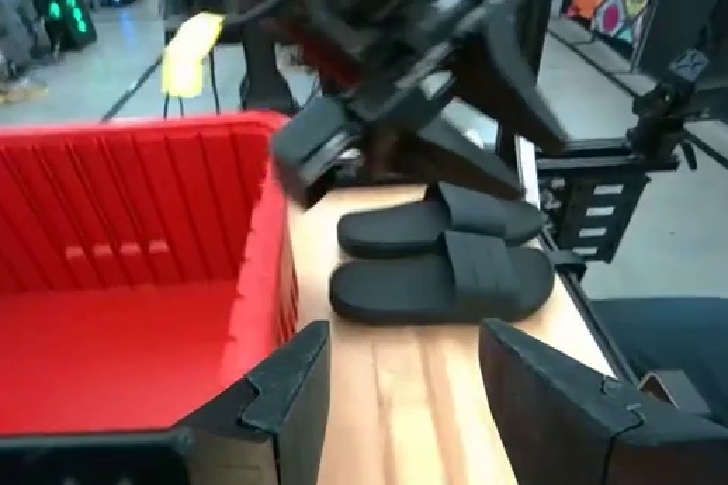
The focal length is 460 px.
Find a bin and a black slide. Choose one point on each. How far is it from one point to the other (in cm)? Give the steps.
Bin: pixel (114, 376), depth: about 45.1 cm
Black slide: pixel (395, 231), depth: about 57.6 cm
Gap across the image: about 32.6 cm
Depth gap = 57.6 - 45.1 = 12.5 cm
Distance = sqrt(gap across the image^2 + depth gap^2) = sqrt(32.6^2 + 12.5^2) = 34.9 cm
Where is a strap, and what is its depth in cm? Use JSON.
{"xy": [486, 279], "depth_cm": 47.6}
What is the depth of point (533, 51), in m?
0.594
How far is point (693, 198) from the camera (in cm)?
218.3
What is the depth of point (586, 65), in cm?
361.0
